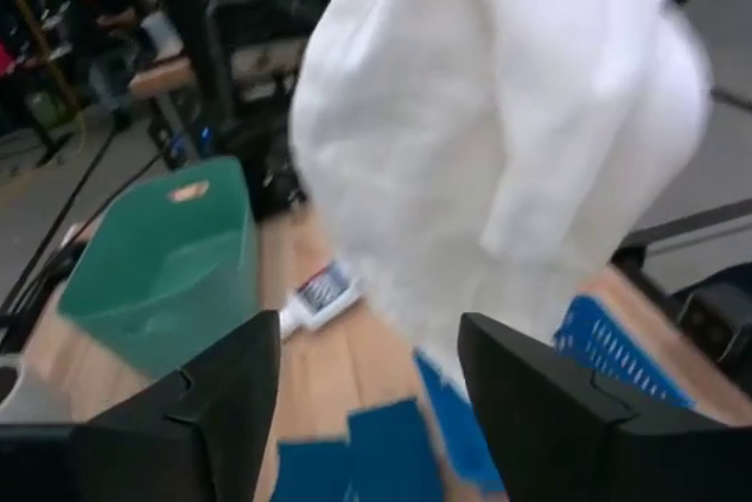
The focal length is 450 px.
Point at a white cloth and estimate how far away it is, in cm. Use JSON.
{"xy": [500, 116], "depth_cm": 14.5}
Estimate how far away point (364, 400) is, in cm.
41.5
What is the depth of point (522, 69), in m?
0.132
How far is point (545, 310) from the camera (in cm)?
18.3
